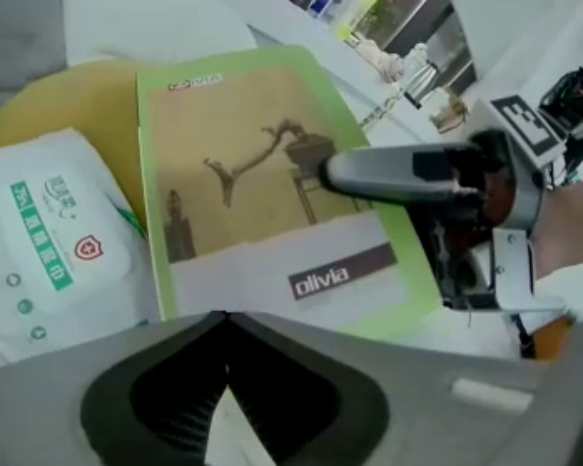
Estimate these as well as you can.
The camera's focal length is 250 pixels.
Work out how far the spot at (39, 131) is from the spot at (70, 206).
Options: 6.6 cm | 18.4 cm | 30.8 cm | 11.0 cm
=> 11.0 cm
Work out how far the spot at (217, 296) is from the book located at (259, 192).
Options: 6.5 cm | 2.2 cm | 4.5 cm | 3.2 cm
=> 6.5 cm
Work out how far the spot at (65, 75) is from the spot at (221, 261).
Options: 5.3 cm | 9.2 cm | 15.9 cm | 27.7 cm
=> 27.7 cm
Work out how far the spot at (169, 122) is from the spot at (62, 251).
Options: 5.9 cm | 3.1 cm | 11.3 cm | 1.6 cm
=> 11.3 cm
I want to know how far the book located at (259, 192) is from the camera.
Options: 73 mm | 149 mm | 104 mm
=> 149 mm
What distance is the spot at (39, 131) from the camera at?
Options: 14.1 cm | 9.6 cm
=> 14.1 cm
